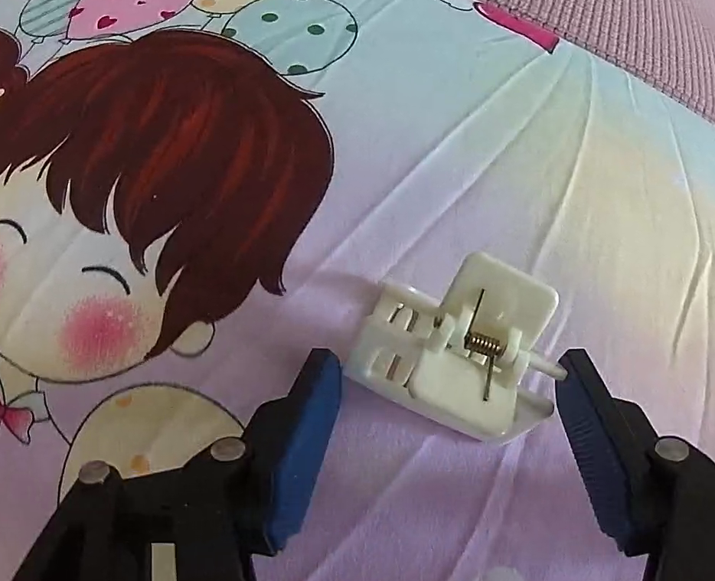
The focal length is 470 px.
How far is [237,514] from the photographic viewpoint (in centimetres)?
7.2

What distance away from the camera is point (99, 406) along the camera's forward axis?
11.8 cm

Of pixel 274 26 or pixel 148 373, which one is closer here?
pixel 148 373

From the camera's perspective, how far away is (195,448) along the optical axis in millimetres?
119

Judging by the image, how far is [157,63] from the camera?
0.16 metres

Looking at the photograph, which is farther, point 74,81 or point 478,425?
point 74,81

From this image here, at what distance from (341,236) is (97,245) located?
79 millimetres

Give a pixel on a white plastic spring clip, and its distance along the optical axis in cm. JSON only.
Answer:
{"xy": [458, 349], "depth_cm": 9.5}

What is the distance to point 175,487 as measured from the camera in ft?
0.27

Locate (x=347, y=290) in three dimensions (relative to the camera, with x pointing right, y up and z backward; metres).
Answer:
(-0.003, 0.000, -0.139)

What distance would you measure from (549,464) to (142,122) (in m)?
0.18

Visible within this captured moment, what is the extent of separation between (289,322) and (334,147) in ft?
0.21

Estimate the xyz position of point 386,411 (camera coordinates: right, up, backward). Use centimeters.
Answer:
(0.7, -3.4, -12.9)

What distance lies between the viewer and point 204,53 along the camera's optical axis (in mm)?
166

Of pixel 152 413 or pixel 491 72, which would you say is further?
pixel 491 72

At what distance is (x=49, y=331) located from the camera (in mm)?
122

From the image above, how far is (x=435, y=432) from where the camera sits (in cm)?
12.8

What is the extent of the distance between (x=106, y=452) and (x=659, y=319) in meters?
0.19
